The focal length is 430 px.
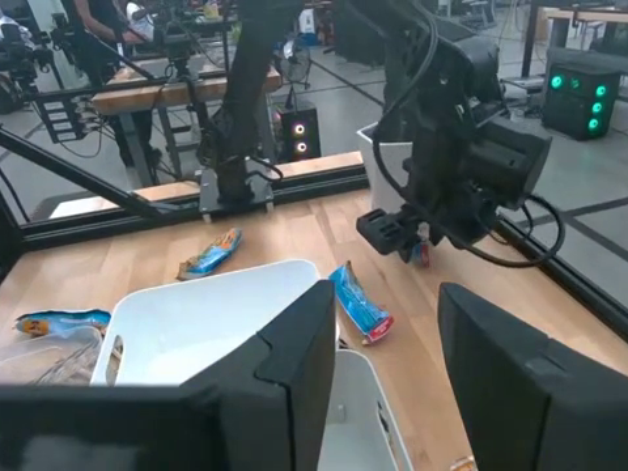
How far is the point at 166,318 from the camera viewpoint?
45.4cm

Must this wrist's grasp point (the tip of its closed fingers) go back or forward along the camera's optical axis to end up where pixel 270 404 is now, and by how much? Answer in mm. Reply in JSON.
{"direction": "back", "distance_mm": 56}

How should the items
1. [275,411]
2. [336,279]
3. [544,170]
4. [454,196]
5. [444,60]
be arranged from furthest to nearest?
[544,170] → [336,279] → [454,196] → [444,60] → [275,411]

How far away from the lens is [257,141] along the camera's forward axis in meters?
0.70

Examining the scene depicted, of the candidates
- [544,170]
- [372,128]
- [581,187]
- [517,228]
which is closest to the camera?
[517,228]

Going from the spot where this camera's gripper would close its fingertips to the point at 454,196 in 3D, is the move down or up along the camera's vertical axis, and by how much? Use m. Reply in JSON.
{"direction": "up", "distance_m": 0.061}

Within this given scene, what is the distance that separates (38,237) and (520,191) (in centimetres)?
73.9

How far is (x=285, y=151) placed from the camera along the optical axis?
10.105 ft

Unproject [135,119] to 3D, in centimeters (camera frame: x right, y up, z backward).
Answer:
(-82.9, 54.2, -202.0)

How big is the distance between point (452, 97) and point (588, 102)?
12.038 feet

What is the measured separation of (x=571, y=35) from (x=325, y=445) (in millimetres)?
4539

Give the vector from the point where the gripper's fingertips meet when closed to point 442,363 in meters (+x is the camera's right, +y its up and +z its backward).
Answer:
(0.113, -0.112, -0.310)

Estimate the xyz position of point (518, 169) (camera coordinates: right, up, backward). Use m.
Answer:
(0.190, 0.061, -0.375)

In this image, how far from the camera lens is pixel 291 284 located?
463 mm

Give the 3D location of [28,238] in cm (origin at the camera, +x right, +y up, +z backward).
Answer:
(-47.1, -0.5, -72.6)

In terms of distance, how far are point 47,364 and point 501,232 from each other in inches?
23.67

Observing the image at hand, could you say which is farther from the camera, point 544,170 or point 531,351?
point 544,170

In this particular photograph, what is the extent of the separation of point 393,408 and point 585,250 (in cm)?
208.3

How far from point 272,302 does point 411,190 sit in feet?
0.67

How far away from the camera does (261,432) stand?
1.82 inches

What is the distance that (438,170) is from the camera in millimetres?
440

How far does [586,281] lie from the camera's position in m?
0.47

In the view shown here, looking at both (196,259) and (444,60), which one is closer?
(444,60)

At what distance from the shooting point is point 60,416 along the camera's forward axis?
3.5 cm

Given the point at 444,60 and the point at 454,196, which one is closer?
the point at 444,60

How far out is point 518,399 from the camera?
2.48 inches

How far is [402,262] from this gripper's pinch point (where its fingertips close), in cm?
48.1
